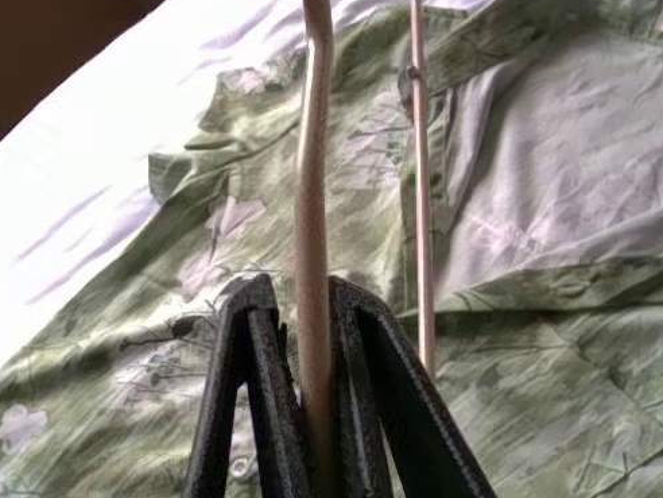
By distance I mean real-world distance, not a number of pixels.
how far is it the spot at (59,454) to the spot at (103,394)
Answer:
around 4.9 centimetres
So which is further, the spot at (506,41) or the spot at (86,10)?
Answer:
the spot at (86,10)
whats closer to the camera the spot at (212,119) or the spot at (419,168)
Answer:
the spot at (419,168)
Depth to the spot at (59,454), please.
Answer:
around 55.6 centimetres
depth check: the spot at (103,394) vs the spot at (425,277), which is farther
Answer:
the spot at (103,394)
